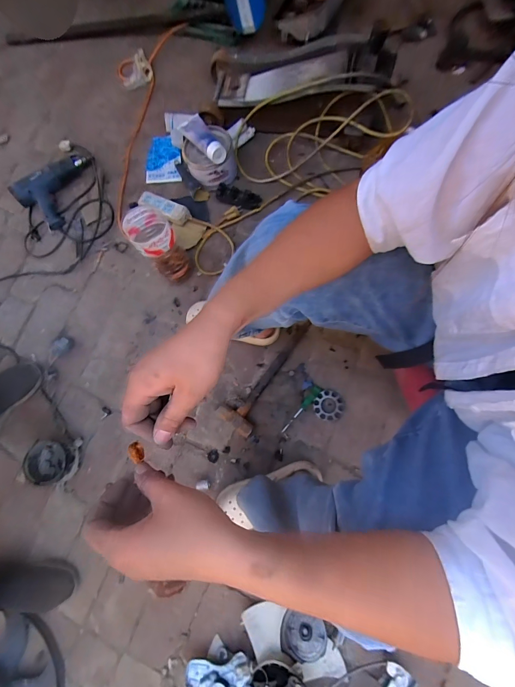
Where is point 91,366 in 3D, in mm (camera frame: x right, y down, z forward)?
(-472, 65, 877)

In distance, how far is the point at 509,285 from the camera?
255mm

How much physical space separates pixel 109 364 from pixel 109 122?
0.833 meters

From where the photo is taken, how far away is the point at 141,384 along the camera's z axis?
0.844 feet

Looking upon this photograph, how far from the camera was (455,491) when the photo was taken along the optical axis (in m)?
0.337

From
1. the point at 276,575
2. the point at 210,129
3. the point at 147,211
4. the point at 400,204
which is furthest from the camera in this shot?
the point at 210,129

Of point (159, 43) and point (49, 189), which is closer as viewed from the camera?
point (49, 189)

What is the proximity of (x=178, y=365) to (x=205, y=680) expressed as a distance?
80.2 cm

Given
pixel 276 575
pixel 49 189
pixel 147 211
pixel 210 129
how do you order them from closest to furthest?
pixel 276 575 < pixel 147 211 < pixel 210 129 < pixel 49 189

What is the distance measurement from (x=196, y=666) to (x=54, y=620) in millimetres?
359

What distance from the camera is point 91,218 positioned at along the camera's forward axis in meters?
0.962

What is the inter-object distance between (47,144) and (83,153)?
0.190 meters

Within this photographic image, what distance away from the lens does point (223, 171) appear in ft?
2.913

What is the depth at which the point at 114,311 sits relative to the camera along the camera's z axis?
0.912 meters

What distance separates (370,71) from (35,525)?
147.3 cm

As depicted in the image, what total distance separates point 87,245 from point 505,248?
3.384ft

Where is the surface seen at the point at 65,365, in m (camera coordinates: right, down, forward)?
(-0.550, 0.062, 0.881)

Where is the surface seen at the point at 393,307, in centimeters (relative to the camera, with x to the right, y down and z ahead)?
(19.0, -5.1, 42.8)

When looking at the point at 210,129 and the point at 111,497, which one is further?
the point at 210,129

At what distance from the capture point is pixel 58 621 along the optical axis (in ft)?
2.402

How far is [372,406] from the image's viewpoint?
789 millimetres

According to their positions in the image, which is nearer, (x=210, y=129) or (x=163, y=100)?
(x=210, y=129)

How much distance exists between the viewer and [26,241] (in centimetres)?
95.4
